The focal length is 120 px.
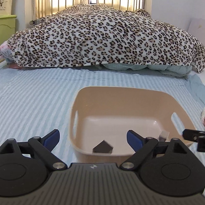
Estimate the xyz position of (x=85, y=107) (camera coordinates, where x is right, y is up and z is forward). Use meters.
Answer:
(-0.050, -0.016, 0.345)

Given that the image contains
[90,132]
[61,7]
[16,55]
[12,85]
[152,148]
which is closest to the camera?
[152,148]

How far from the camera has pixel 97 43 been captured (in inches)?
22.49

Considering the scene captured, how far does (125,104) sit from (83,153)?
22.8 centimetres

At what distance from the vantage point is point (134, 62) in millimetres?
636

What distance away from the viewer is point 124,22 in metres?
0.543

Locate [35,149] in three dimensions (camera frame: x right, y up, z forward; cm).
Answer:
(-4.7, -3.4, 7.0)

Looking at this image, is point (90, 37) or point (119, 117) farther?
point (90, 37)

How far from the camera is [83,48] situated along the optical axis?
582 mm

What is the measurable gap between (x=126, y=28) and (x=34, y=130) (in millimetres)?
640

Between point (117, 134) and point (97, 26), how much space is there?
1.775 feet

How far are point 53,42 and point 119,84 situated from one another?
0.444 metres

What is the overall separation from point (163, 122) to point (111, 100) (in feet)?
0.647

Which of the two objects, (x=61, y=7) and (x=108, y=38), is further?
(x=61, y=7)

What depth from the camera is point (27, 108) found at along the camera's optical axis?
37.1 cm

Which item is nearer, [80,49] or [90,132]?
[90,132]

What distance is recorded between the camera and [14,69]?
2.115 feet

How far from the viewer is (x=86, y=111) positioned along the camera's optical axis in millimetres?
355

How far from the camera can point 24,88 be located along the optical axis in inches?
18.40

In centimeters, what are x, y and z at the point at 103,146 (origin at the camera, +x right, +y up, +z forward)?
(0.3, -11.0, 28.3)

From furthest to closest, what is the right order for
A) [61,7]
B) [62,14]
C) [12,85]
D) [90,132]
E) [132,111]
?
[61,7]
[62,14]
[12,85]
[132,111]
[90,132]

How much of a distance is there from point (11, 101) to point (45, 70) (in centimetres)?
30.8

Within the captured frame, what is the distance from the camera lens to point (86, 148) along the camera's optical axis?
0.973ft
